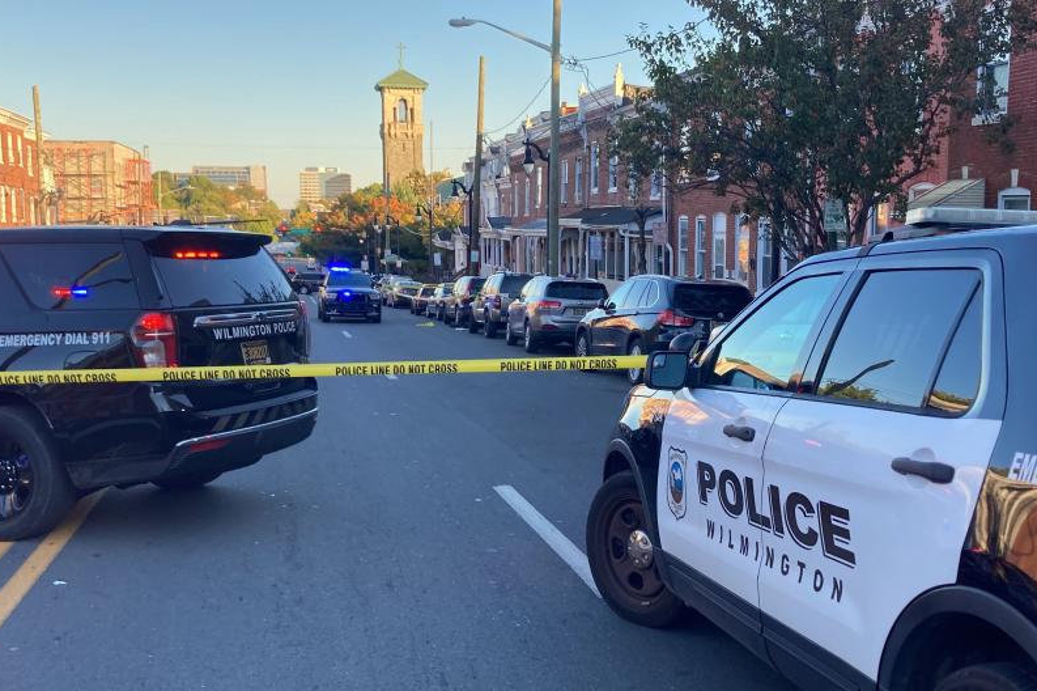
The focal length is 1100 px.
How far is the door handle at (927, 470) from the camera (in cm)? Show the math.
Endpoints: (890, 464), (955, 475)
Actual size ≈ 18.2 cm
Size in the image = √((955 - 890)² + (475 - 464)²) = 66 px
Distance from the camera = focal length · actual size / size in the image = 1100 · 18.2 / 66 = 303.3 cm
